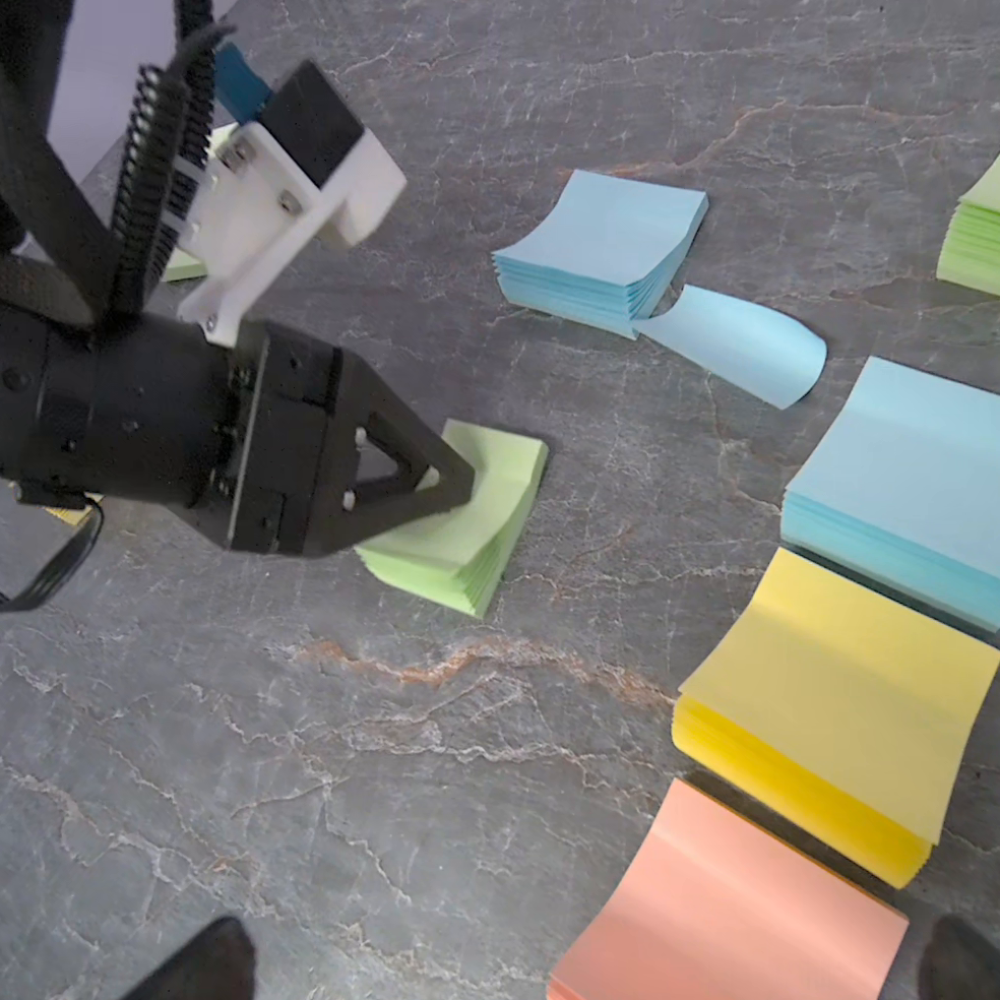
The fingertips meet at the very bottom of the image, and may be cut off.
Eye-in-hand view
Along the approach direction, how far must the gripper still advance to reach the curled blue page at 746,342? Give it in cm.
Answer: Approximately 24.1 cm.
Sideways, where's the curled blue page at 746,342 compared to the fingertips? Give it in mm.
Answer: Right by 70 mm.
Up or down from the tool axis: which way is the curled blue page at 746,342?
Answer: Up.
